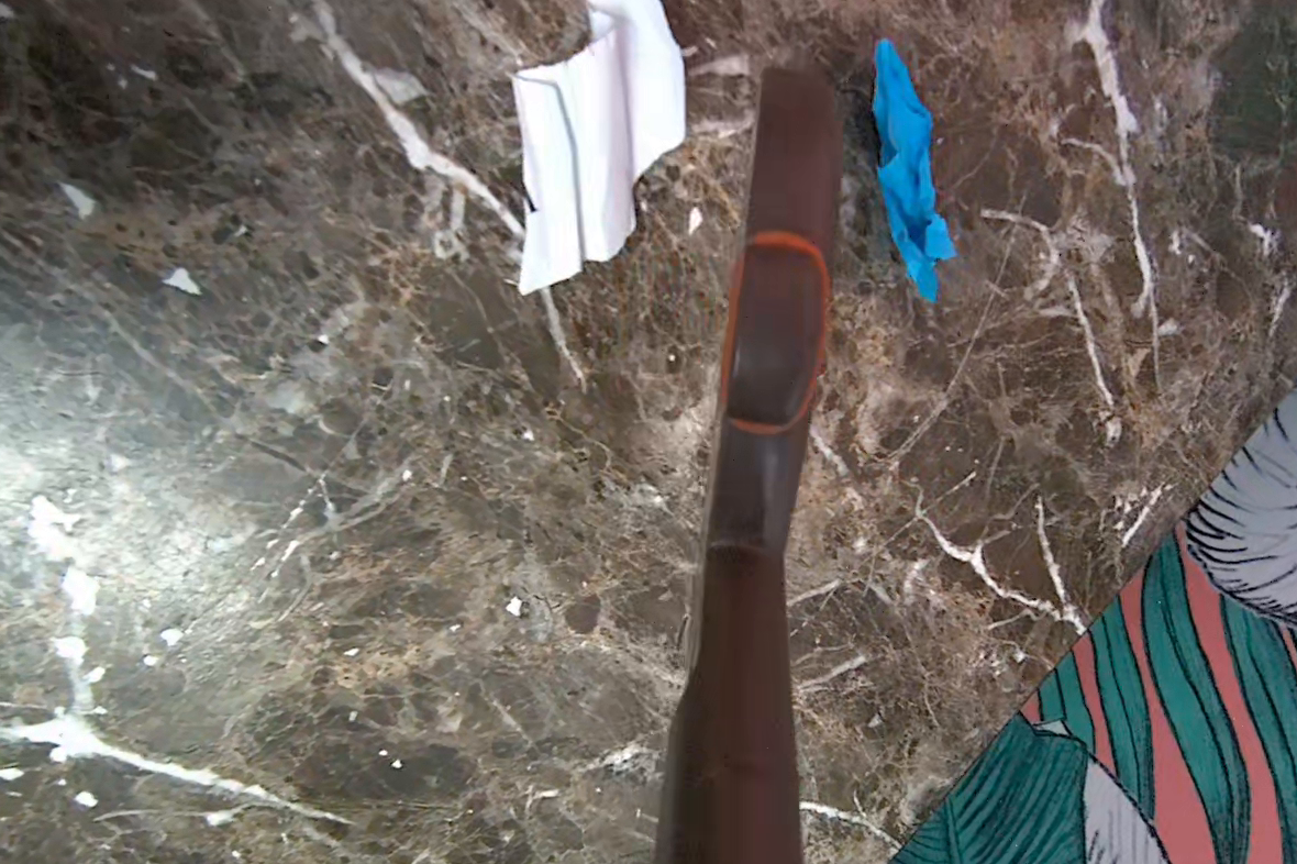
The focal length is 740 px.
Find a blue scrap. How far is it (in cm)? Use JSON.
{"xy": [899, 111], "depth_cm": 27.3}
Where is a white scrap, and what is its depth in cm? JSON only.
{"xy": [599, 107], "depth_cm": 24.2}
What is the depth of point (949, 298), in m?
0.333
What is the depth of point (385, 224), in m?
0.234
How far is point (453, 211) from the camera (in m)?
0.240
